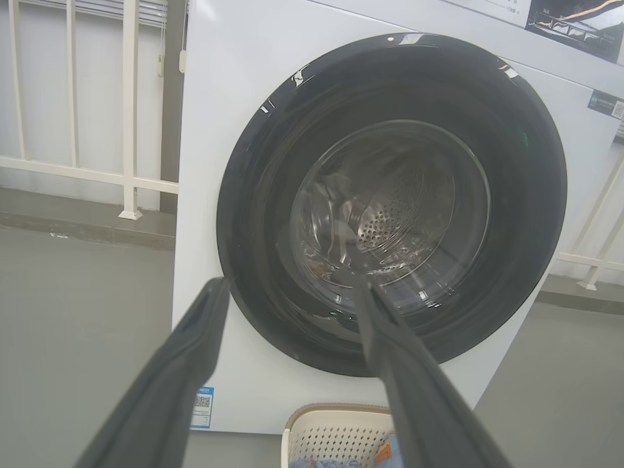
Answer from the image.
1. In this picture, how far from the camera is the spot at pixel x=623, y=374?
Roughly 1.069 metres
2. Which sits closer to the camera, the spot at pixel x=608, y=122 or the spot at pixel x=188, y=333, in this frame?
The spot at pixel x=188, y=333
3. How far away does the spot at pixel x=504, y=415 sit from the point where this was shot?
Roughly 0.803 metres
